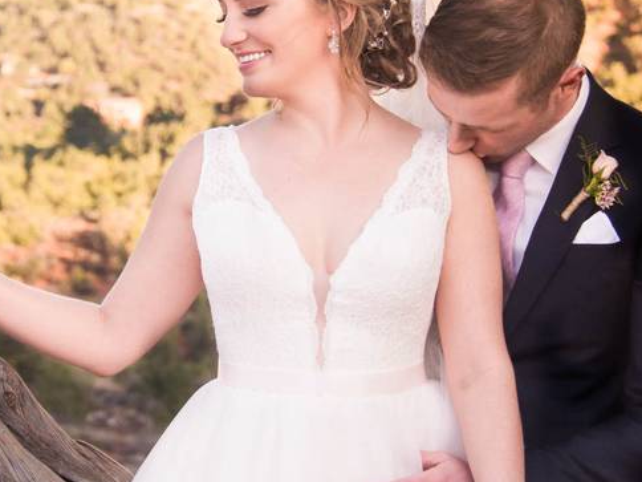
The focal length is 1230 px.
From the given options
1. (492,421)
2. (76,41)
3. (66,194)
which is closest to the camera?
(492,421)

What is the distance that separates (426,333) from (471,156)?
0.29 metres

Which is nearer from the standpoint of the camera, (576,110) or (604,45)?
(576,110)

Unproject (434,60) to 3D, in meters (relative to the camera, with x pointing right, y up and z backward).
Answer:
(0.17, 0.27, -1.88)

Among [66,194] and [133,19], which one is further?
[133,19]

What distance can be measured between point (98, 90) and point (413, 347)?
100ft

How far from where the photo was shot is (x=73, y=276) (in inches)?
1052

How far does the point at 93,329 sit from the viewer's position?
2.08m

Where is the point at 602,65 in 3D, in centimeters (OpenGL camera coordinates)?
(627, 392, -2796)

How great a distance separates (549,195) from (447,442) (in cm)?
41

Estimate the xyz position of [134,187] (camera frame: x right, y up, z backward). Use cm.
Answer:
(-429, 122, -2819)

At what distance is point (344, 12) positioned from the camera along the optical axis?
196 centimetres

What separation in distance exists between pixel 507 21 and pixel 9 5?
37458 mm

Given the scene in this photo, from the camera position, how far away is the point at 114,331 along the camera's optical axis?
6.84 feet

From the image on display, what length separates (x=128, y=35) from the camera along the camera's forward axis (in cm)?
3401

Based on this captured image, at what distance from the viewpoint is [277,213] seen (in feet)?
6.24

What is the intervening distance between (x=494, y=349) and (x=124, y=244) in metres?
25.2

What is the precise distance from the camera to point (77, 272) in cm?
2678

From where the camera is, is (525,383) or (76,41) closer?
(525,383)

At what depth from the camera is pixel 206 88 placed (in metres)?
31.1

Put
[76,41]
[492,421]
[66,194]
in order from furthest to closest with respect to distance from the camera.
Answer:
[76,41] → [66,194] → [492,421]

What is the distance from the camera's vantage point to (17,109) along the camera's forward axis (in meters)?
31.8

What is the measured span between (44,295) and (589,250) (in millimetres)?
901
